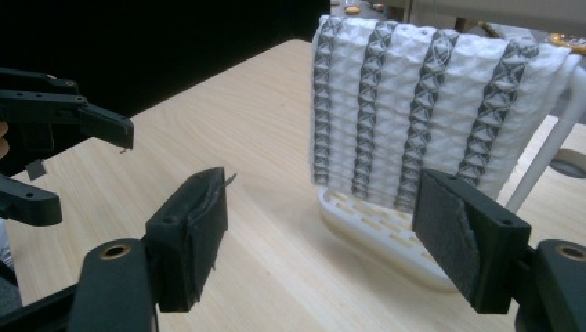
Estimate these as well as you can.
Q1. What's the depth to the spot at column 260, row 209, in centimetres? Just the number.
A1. 34.1

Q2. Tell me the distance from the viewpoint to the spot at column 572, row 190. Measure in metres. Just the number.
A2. 0.313

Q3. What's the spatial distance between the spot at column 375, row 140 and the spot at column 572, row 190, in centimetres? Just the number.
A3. 26.1

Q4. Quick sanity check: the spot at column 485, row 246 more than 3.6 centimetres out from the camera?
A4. yes

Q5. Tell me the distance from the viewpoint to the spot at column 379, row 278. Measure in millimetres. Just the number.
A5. 270

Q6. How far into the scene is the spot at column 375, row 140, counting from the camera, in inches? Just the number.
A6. 8.3

